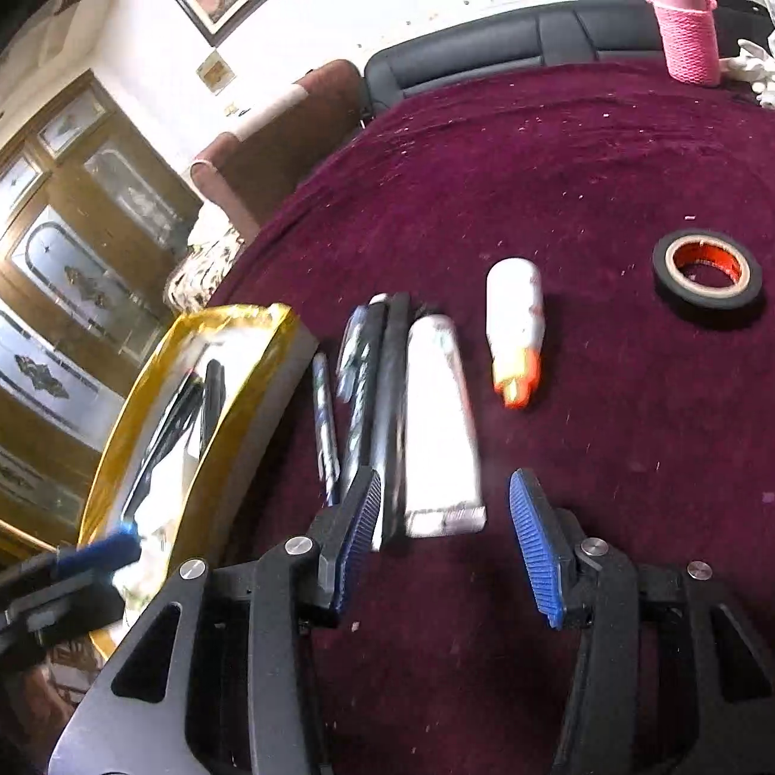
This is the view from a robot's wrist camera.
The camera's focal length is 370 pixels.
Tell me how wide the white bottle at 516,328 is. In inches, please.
1 inch wide.
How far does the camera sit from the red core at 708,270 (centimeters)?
Estimated at 15 centimeters.
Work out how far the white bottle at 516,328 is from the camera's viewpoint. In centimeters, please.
The depth is 15 centimeters.
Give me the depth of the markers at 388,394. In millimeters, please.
173 millimeters.
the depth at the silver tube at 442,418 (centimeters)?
Roughly 16 centimeters.
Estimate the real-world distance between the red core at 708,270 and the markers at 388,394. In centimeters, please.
My estimate is 18 centimeters.
